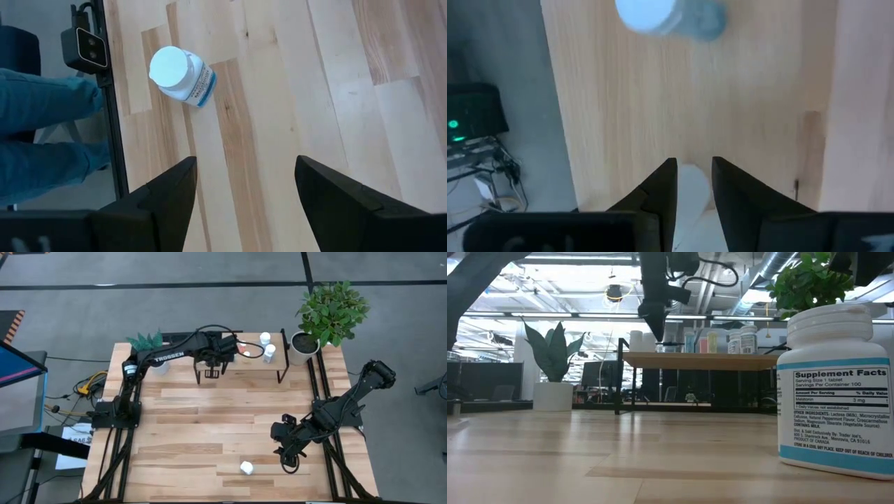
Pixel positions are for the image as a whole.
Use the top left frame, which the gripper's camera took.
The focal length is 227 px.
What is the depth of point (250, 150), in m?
0.271
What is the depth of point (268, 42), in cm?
27.4
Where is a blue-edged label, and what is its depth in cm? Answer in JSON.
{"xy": [203, 85], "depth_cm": 25.1}
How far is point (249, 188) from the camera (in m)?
0.269
